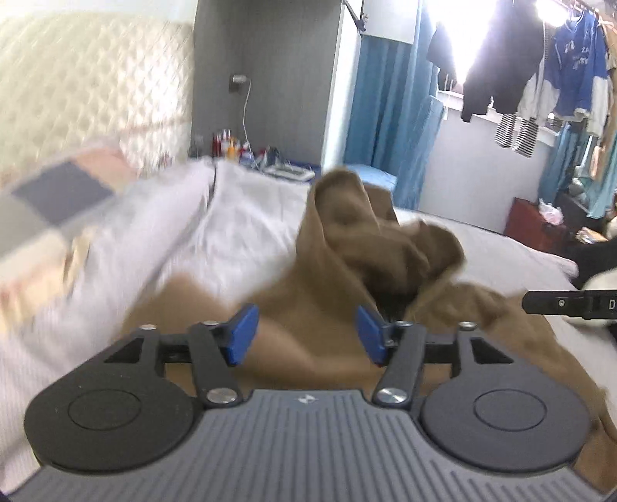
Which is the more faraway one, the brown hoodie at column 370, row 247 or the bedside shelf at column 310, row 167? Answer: the bedside shelf
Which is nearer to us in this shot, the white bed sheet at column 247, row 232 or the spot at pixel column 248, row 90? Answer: the white bed sheet at column 247, row 232
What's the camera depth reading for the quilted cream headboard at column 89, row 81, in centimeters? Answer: roughly 46 cm
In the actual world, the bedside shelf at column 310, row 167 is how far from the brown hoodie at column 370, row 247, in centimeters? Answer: roughly 99 cm
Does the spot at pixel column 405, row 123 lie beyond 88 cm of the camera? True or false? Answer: true
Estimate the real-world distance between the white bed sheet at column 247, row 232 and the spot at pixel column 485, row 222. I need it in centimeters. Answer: roughly 218 cm
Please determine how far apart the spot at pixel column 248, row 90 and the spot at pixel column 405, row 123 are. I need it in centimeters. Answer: roughly 110 cm
